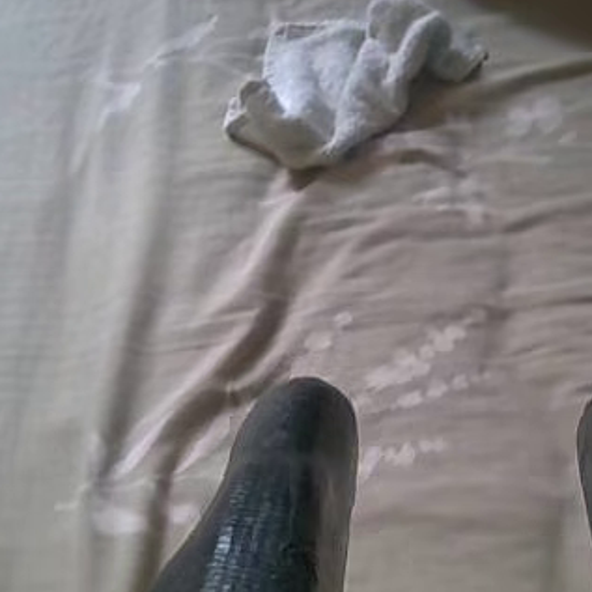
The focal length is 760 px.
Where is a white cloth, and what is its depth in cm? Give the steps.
Position in the image: (331, 88)
Opposite edges: (237, 139), (436, 10)
Span in the image = √((436 - 237)² + (139 - 10)²) = 237 px
Physical span ≈ 17.8 cm
Depth = focal length · physical span / span in the image = 760 · 17.8 / 237 = 57.1 cm
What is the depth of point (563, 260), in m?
0.480
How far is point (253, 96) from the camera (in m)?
0.539
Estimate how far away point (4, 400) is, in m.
0.459
